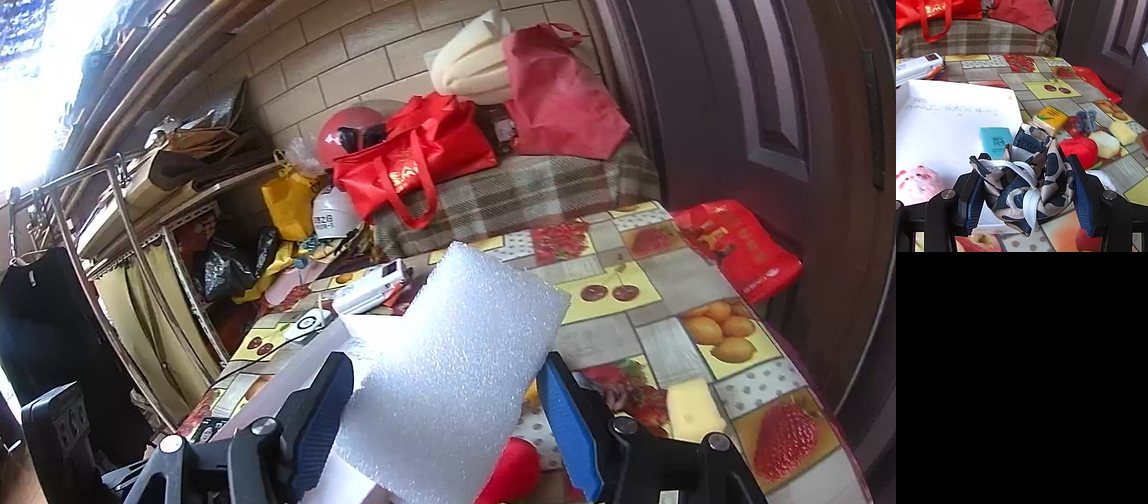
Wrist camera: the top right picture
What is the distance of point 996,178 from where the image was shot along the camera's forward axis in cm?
8.8

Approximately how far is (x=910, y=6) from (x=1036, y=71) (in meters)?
0.55

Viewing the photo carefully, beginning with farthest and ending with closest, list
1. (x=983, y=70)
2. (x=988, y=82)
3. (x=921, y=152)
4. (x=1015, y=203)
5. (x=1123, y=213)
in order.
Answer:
1. (x=983, y=70)
2. (x=988, y=82)
3. (x=921, y=152)
4. (x=1015, y=203)
5. (x=1123, y=213)

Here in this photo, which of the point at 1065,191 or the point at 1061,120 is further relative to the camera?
the point at 1061,120

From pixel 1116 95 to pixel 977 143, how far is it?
0.75 m

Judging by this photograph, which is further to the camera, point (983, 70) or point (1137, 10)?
point (1137, 10)

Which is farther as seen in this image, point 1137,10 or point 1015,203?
point 1137,10

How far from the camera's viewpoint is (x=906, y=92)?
352 mm

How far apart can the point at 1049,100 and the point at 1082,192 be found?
1.372 ft

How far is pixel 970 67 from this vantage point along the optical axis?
1.821ft

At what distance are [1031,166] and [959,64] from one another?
538 mm

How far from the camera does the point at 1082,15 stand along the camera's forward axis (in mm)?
807

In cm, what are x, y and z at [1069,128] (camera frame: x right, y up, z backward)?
(10.3, -0.6, -40.2)

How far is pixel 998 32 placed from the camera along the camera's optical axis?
73.3cm

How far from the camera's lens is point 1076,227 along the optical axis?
21.7 cm

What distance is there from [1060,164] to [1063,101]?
412mm

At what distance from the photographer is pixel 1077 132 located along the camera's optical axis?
1.289 ft

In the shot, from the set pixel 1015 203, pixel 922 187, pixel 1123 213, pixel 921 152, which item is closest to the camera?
pixel 1123 213

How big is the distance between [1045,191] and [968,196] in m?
0.04

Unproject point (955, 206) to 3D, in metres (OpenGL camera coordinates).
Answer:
(-0.028, -0.035, -0.073)

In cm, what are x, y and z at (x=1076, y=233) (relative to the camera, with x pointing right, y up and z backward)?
(6.8, -14.0, -20.9)

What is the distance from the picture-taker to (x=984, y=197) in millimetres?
91

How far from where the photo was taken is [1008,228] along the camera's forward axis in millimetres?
177
